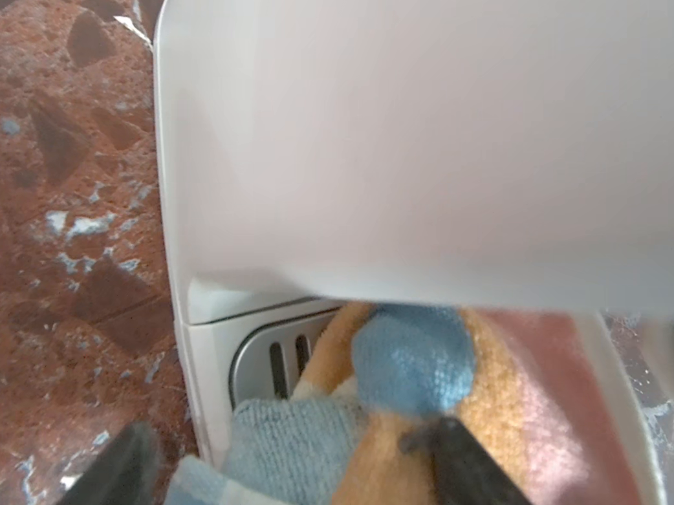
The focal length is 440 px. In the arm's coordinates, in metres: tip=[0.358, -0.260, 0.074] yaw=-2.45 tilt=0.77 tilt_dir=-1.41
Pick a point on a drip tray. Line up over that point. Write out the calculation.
Drip tray: at (265, 354)
Spot straight below the gripper: (293, 442)
Error right in the picture ~ 0.017 m (measured in the arm's xy plane; from this camera angle, the point appears left of the landing spot)
Error up in the picture ~ 0.009 m
Picture right, in the arm's axes = (cos(yaw), sin(yaw)) = (cos(-2.45), sin(-2.45)) = (-0.770, -0.638)
Picture up, in the arm's axes = (-sin(yaw), cos(yaw)) = (0.638, -0.770)
Move = error right * picture right + error up * picture up = 0.017 * (-0.770, -0.638) + 0.009 * (0.638, -0.770) = (-0.007, -0.018) m
Target = tip + move = (0.358, -0.260) + (-0.007, -0.018) = (0.351, -0.278) m
Distance to move = sqrt((-0.007)**2 + (-0.018)**2) = 0.019 m
Lined up already (within 0.02 m)? 0.019 < 0.02, so yes
